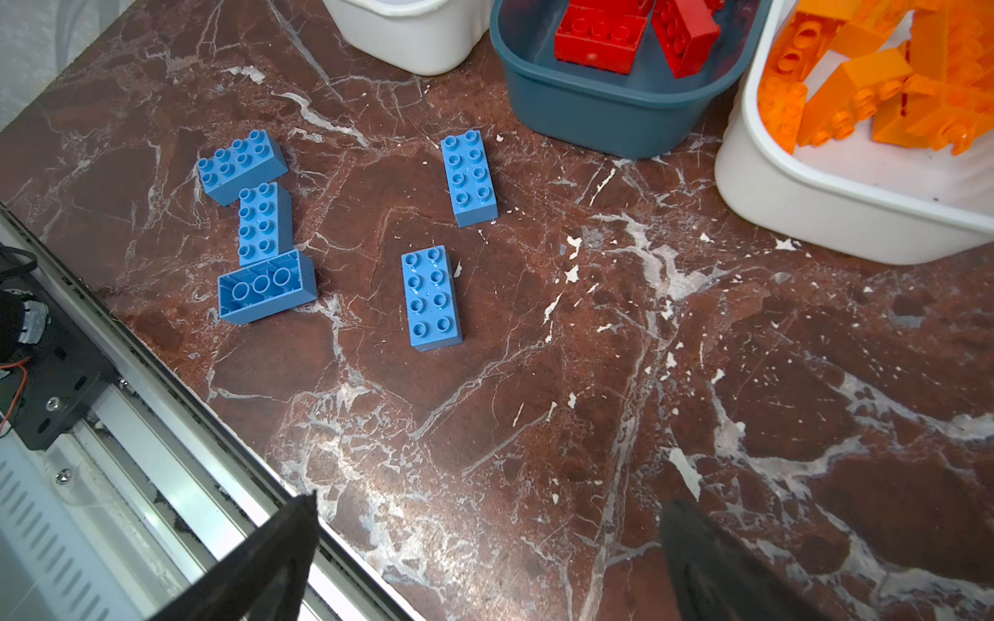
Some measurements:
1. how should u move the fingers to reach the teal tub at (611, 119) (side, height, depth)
87 mm to the right / 90 mm up / 196 mm forward.
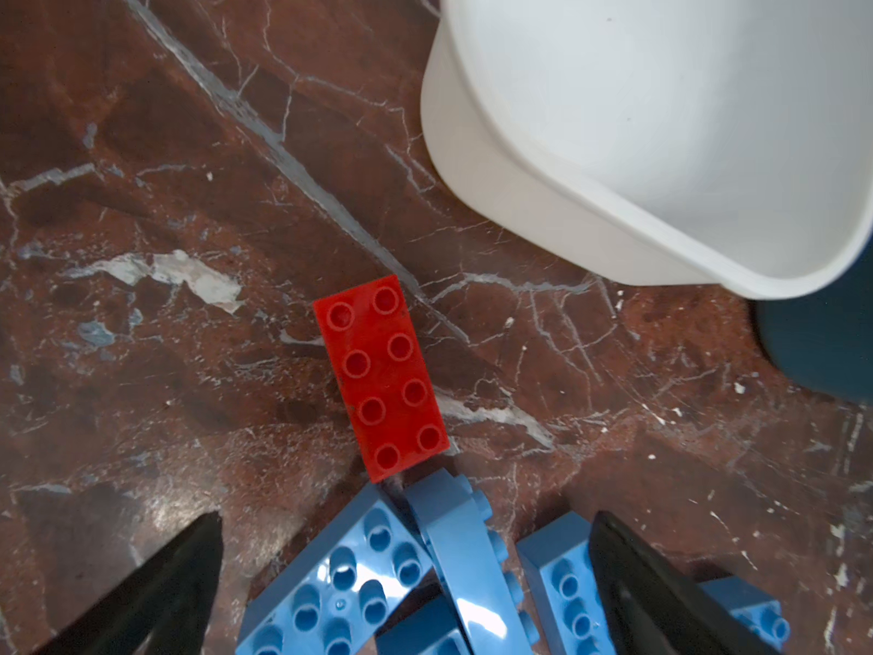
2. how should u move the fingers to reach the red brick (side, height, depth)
7 mm to the left / 13 mm up / 49 mm forward.
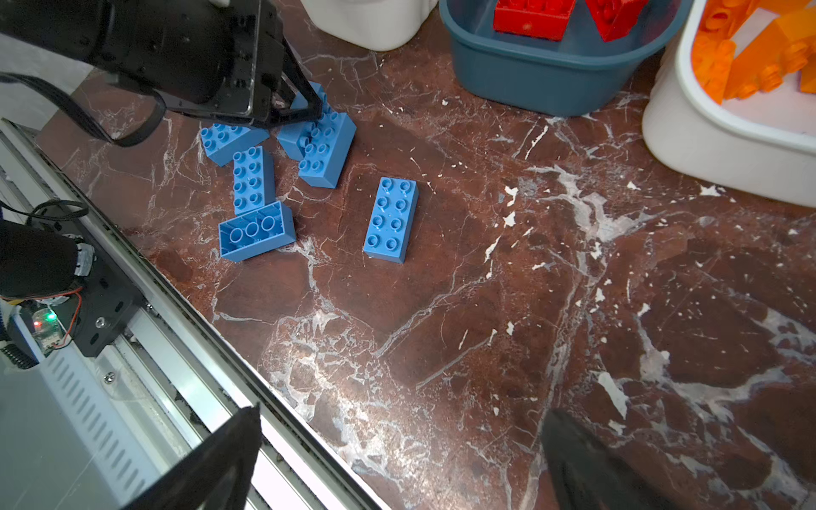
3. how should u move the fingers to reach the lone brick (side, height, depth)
2 mm to the left / 6 mm up / 163 mm forward.
